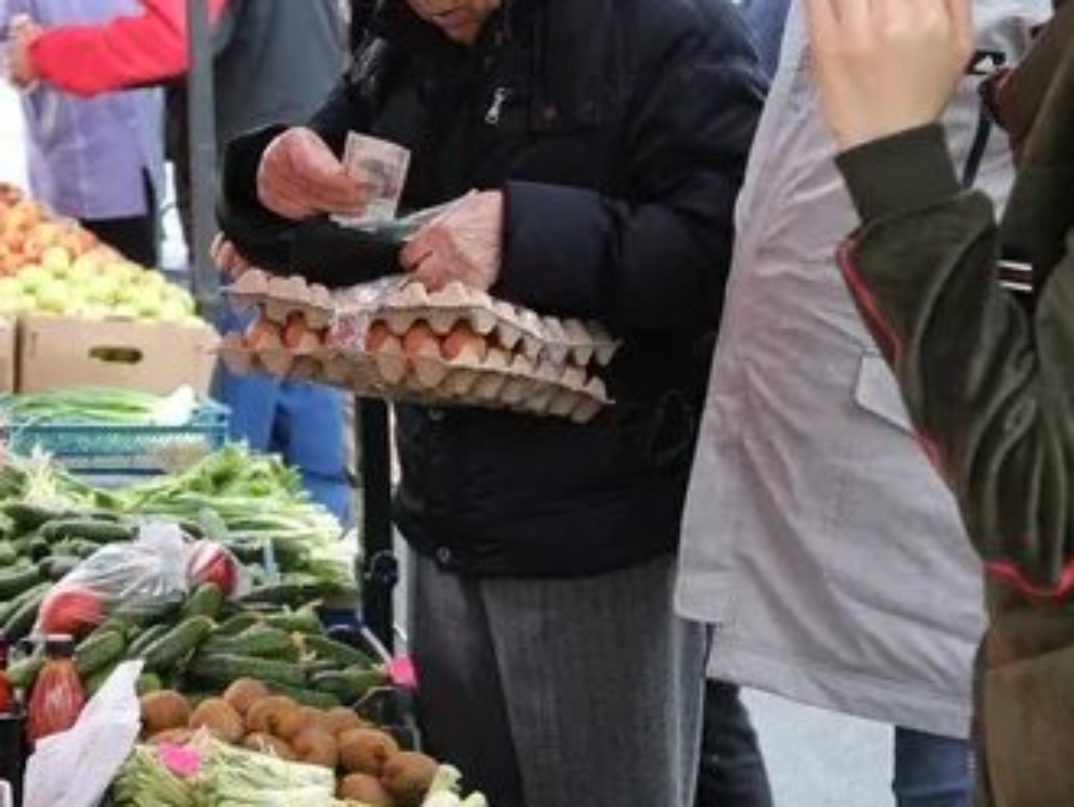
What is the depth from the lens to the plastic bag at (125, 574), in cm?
427.3
